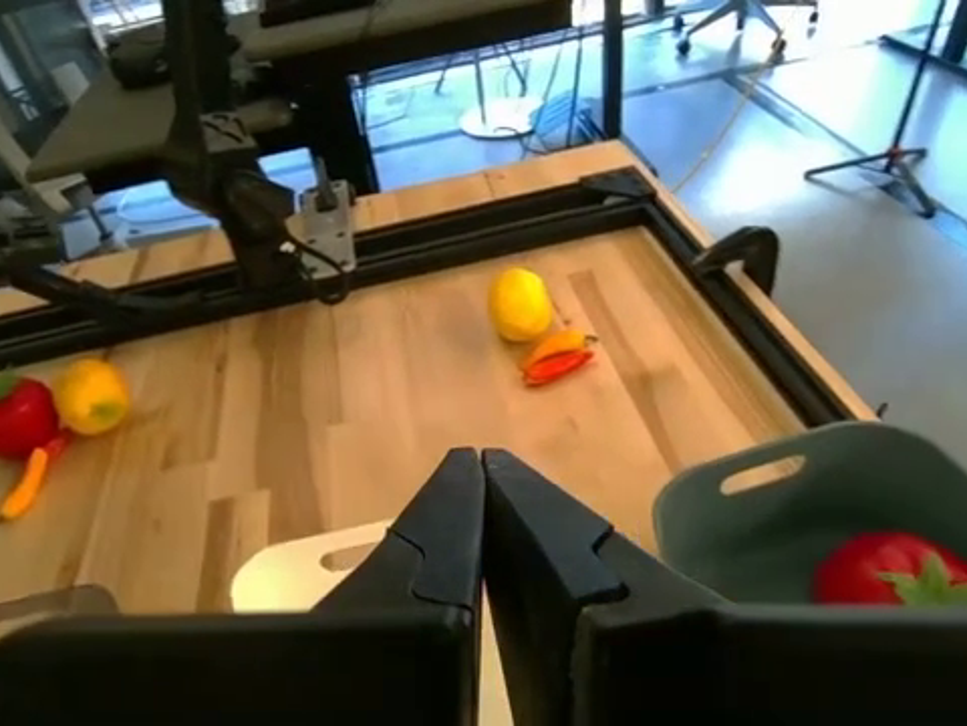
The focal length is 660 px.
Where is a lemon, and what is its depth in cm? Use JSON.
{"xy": [520, 309], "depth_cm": 51.3}
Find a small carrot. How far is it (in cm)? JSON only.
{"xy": [23, 495], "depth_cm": 48.6}
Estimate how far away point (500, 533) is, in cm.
8.6
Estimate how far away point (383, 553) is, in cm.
6.9
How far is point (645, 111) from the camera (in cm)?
287.7
